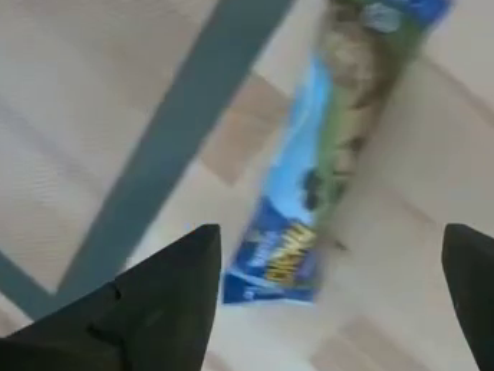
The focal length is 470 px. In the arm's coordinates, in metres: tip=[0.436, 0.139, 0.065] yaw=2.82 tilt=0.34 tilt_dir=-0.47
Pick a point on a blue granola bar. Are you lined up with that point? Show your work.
Blue granola bar: pixel (333, 133)
Spot straight below the gripper: (379, 157)
Error right in the image ≈ -0.014 m
Error up in the image ≈ 0.012 m
Image right, in the arm's axes = (cos(yaw), sin(yaw)) = (cos(2.82), sin(2.82)) = (-0.949, 0.316)
Image up, in the arm's axes = (-sin(yaw), cos(yaw)) = (-0.316, -0.949)
Move = error right * image right + error up * image up = -0.014 * (-0.949, 0.316) + 0.012 * (-0.316, -0.949) = (0.009, -0.016) m
Goal = tip + move = (0.436, 0.139) + (0.009, -0.016) = (0.445, 0.123) m
Distance to move = sqrt(0.009^2 + (-0.016)^2) = 0.018 m
Lined up (within 0.02 m)? 0.018 < 0.02, so yes
